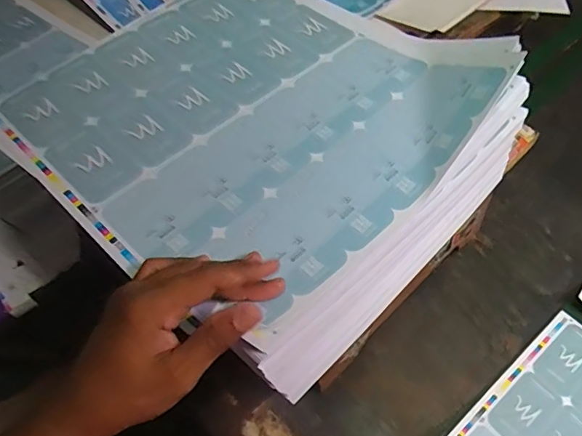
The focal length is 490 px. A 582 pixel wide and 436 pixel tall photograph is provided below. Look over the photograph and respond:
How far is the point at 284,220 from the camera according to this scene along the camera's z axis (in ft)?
1.304

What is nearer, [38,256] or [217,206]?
[217,206]

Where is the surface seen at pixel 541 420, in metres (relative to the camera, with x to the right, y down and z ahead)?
(0.295, 0.238, 0.540)

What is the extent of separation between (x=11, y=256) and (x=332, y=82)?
0.442 m

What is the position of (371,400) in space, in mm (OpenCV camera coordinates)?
(98, 220, 576)

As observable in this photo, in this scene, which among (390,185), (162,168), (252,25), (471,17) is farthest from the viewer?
(471,17)

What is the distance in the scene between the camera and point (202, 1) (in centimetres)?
59.3

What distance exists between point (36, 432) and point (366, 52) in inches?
17.28

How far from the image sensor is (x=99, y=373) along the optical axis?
0.298 meters

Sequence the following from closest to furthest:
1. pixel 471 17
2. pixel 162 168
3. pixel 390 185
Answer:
1. pixel 390 185
2. pixel 162 168
3. pixel 471 17

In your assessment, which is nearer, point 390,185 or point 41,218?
point 390,185

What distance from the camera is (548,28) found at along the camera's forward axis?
934 mm

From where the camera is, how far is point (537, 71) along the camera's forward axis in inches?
33.67

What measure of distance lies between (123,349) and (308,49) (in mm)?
370

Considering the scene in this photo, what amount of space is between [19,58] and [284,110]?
0.523m

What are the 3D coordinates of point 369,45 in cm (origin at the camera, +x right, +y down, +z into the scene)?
(8.7, -18.4, 52.9)

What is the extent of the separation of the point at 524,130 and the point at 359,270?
388 millimetres

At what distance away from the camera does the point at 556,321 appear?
610mm

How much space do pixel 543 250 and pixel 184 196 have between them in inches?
20.41

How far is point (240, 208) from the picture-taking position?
412 millimetres

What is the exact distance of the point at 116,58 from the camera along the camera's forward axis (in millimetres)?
553

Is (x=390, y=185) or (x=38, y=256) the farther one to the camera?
(x=38, y=256)

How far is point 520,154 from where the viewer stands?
625 mm
